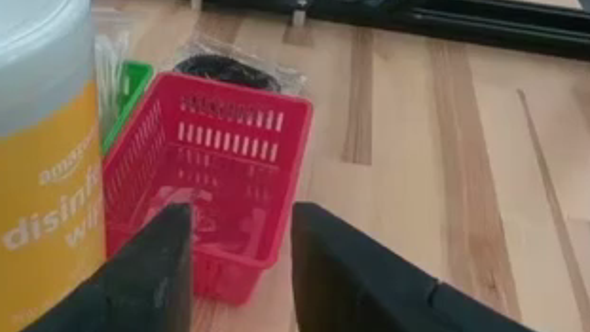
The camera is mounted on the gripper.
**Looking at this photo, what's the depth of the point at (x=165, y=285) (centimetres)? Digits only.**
7.2

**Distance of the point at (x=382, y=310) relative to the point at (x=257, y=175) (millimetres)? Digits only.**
387

